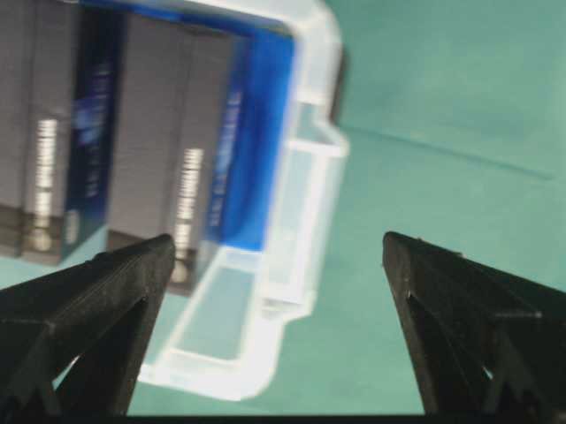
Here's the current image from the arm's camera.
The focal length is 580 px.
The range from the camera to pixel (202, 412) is 48.2 centimetres.
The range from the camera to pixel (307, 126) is 23.7 centimetres.
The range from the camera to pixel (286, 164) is 24.4 centimetres.
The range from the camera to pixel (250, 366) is 27.8 centimetres.
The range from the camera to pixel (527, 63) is 36.2 centimetres.
